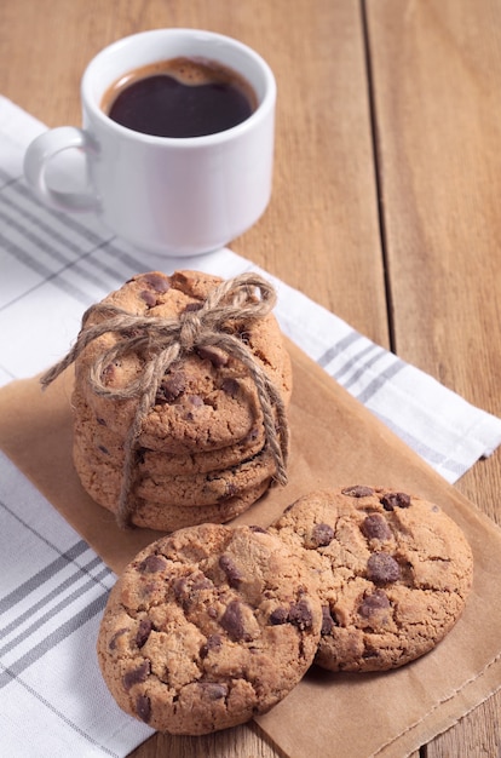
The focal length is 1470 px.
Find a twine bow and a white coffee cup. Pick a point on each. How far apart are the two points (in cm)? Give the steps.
Twine bow: at (171, 351), depth ≈ 43.0 cm
White coffee cup: at (165, 166), depth ≈ 50.2 cm
Offset across the image ≈ 6.5 cm
Depth offset = 50.2 - 43.0 = 7.2 cm
Straight-line distance = √(offset across the image² + depth offset²) = √(6.5² + 7.2²) = 9.7 cm
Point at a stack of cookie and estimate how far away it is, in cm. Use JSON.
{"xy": [182, 414], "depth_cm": 42.7}
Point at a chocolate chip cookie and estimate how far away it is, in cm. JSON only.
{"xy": [207, 629], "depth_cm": 41.0}
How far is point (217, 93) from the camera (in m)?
0.526
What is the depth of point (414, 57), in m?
0.616
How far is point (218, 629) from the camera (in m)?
0.409
